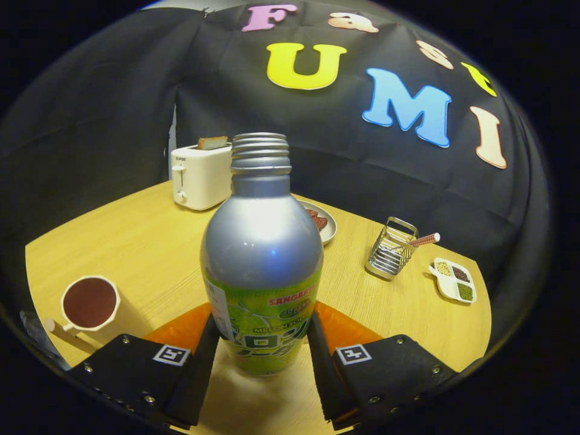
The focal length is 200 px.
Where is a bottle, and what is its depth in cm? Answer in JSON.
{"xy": [261, 254], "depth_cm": 7.6}
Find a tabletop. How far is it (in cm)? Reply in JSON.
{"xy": [140, 241], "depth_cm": 35.2}
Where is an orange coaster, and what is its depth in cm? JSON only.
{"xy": [182, 329], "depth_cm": 9.4}
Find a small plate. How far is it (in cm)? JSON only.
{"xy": [330, 226], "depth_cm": 41.6}
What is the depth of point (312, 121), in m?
0.594
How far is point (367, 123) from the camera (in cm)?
50.6
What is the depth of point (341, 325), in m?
0.098
